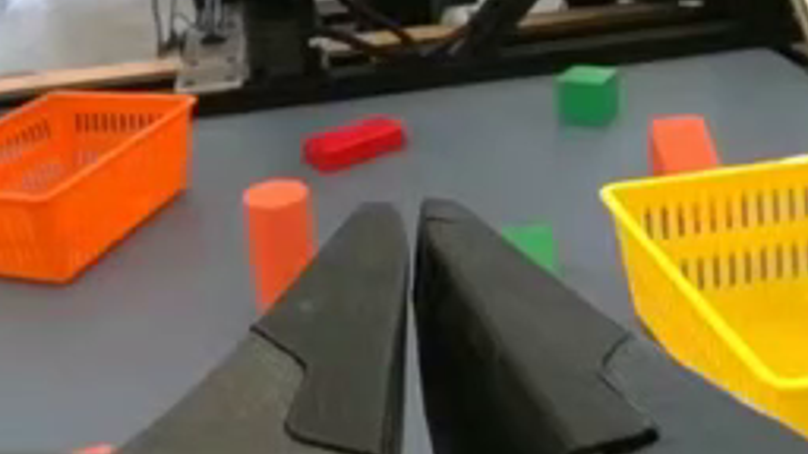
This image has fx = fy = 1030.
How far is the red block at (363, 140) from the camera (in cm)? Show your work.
Actual size ≈ 6.4 cm
Edges: (308, 159), (401, 128)
Size in pixels = √((401 - 308)² + (159 - 128)²) = 98 px
Depth = focal length · actual size / size in pixels = 1030 · 6.4 / 98 = 67.3 cm
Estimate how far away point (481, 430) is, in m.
0.078
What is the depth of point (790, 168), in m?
0.434
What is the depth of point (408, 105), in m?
0.726
